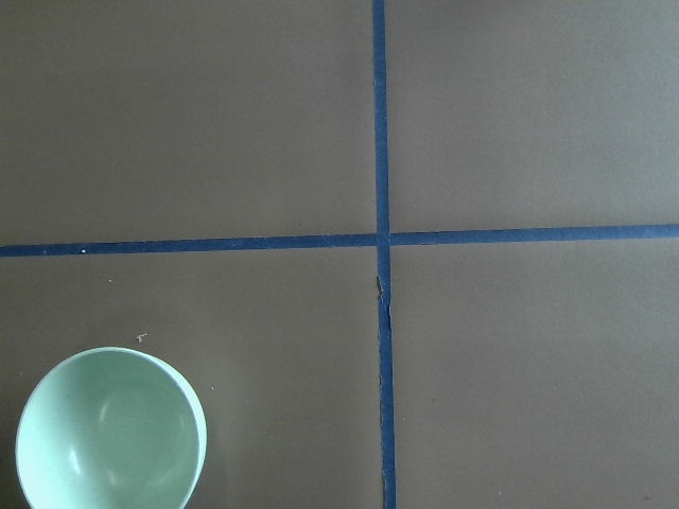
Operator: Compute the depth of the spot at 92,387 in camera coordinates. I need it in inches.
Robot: around 14.9 inches
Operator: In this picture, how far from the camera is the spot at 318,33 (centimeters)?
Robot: around 41.5 centimeters
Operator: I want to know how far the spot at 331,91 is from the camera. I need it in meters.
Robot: around 0.409 meters
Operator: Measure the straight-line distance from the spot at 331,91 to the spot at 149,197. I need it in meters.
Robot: around 0.178 meters
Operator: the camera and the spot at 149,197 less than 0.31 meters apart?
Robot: no
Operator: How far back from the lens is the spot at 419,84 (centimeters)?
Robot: around 40.2 centimeters
